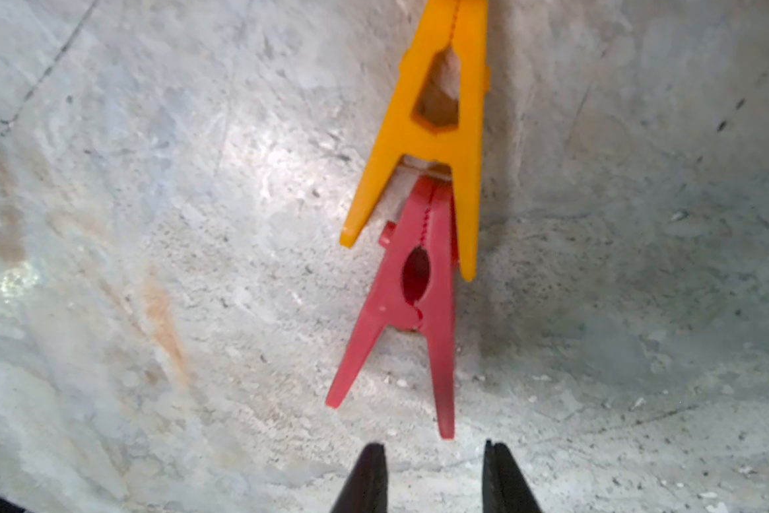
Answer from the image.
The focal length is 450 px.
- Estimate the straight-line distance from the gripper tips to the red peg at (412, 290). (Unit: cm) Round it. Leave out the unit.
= 4
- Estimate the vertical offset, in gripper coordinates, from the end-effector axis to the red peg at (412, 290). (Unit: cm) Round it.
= 4 up
